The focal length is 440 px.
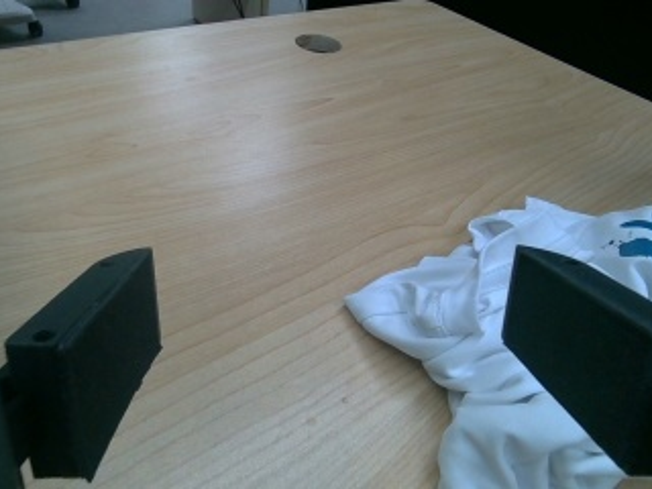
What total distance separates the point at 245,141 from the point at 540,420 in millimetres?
247

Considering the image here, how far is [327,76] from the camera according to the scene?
16.19 inches

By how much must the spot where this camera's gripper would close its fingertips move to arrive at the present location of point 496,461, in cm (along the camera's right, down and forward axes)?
(5.8, 6.5, 3.9)

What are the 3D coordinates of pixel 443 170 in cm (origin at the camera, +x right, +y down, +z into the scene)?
(8.5, -5.5, 33.3)

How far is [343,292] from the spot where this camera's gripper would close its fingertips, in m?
0.12

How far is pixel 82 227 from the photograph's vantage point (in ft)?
0.77

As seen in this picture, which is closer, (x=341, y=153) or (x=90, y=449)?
(x=90, y=449)

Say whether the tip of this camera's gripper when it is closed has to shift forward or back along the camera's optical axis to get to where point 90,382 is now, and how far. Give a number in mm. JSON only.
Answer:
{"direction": "back", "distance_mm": 50}

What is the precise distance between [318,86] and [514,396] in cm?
31.2

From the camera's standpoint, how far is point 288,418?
0.18 meters

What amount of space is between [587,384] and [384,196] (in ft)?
0.76

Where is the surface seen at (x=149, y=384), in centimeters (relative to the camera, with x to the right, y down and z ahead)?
(-7.4, 5.9, 18.0)

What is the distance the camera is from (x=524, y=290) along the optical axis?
9.0 centimetres

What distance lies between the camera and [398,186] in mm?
309

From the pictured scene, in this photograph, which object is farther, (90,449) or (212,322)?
(212,322)

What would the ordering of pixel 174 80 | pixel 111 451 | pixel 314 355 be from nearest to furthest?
pixel 111 451 < pixel 314 355 < pixel 174 80

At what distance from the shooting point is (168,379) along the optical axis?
0.600ft

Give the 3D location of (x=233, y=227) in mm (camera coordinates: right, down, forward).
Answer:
(-54, -10, 254)

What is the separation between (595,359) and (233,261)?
0.19 m

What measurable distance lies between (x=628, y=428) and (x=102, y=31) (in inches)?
76.44

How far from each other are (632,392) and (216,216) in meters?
0.22

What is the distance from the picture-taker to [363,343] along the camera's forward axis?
0.21 metres

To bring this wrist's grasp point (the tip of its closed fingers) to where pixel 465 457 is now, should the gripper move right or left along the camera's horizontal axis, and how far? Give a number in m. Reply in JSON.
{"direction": "right", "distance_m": 0.050}

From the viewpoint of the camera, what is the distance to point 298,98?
0.37 meters

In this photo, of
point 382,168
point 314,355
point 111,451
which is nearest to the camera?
point 111,451

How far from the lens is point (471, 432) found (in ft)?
0.52

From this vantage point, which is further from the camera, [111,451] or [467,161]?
[467,161]
